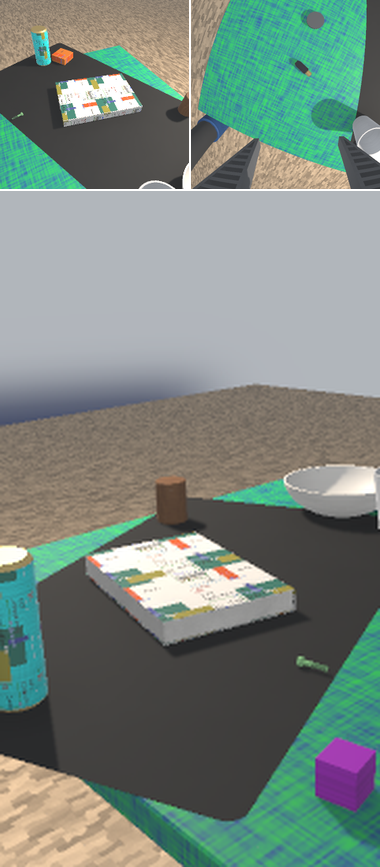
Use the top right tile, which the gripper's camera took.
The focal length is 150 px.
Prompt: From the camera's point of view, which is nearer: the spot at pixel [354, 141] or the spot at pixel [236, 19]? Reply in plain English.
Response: Of the spot at pixel [354, 141] and the spot at pixel [236, 19], nearest the camera position is the spot at pixel [236, 19].

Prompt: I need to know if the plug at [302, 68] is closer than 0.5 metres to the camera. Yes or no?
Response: yes

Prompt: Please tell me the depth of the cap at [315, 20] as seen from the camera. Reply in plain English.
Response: The cap at [315, 20] is at a depth of 0.326 metres.

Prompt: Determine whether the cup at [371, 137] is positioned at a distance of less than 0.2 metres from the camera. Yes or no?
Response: no

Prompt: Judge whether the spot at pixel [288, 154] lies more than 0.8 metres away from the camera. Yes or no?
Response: yes

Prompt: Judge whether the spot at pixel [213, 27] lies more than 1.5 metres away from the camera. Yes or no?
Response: no

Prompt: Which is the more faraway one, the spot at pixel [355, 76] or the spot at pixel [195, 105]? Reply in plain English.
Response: Comparing the spot at pixel [195, 105] and the spot at pixel [355, 76], the more distant object is the spot at pixel [195, 105].

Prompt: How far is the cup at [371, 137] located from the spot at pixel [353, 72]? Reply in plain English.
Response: Straight-line distance, the cup at [371, 137] to the spot at pixel [353, 72]: 0.191 metres.

